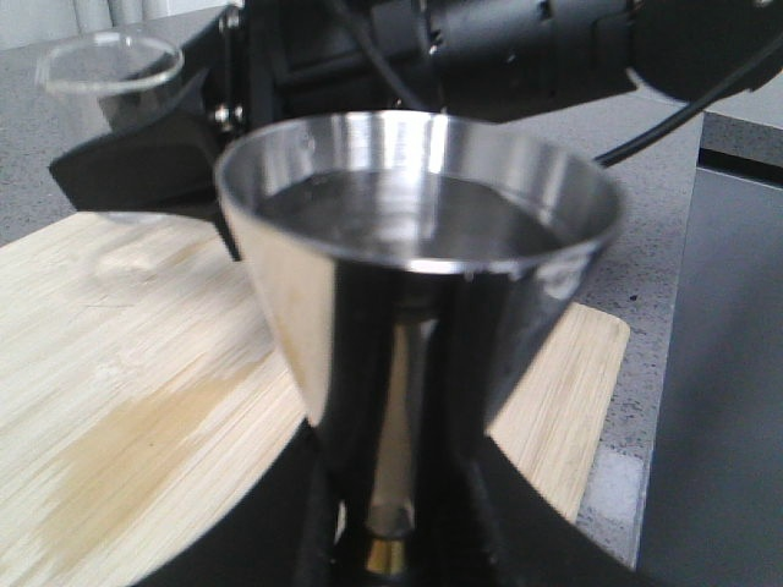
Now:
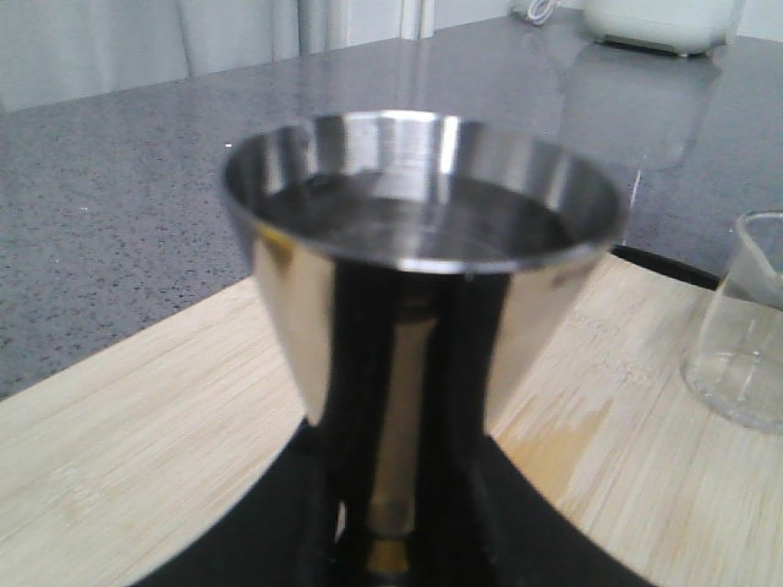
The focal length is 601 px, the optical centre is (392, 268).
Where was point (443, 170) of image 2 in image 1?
moved
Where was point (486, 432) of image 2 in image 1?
on the gripper
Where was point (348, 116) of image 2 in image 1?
moved
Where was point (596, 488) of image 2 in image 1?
[224, 425]
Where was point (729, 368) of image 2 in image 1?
hidden
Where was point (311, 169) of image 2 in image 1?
moved
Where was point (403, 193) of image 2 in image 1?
moved
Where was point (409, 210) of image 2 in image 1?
moved
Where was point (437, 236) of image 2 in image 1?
moved
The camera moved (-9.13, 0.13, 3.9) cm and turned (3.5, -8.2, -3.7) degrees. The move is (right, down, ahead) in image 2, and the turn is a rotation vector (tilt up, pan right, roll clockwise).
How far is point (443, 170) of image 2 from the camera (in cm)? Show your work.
Match in image 1: it moved, so can't triangulate
Depth ≈ 9.0 cm
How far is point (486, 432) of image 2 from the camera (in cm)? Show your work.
Match in image 1: it moves with the camera, so can't triangulate
Depth ≈ 8.0 cm
